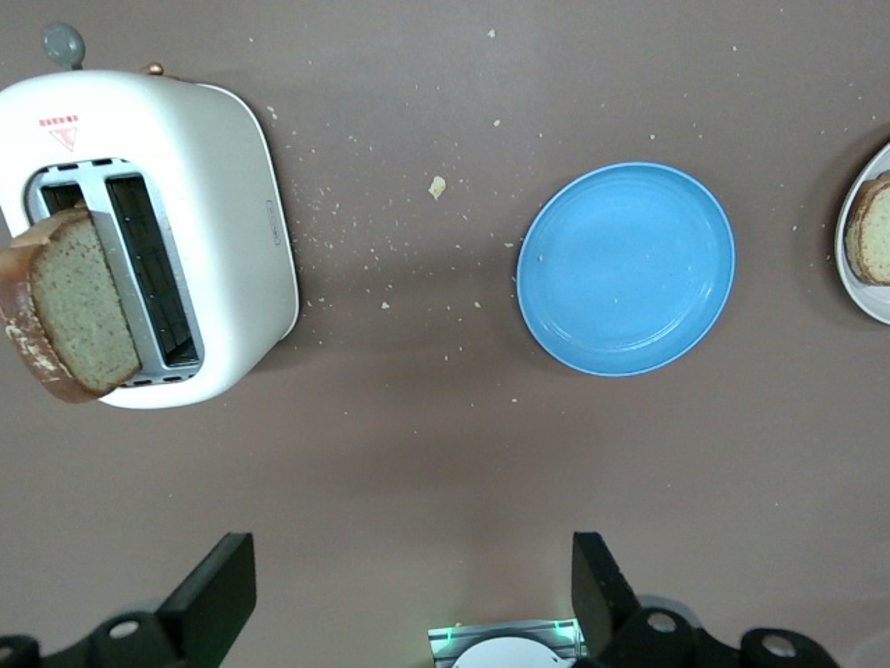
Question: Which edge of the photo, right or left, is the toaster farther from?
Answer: Right.

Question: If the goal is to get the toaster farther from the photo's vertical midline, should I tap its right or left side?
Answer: Right.

